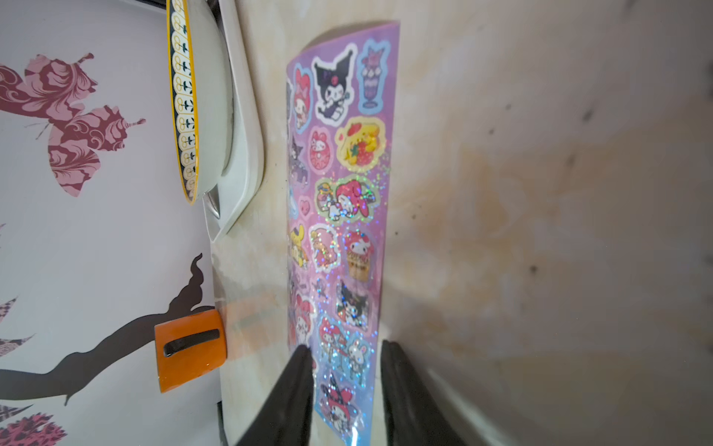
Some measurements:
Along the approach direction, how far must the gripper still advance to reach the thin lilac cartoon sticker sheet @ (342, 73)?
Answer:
About 1.8 in
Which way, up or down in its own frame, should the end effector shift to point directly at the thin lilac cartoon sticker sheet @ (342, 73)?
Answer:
Up
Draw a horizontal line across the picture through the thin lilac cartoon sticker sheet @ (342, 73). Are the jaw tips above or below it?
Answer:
Below
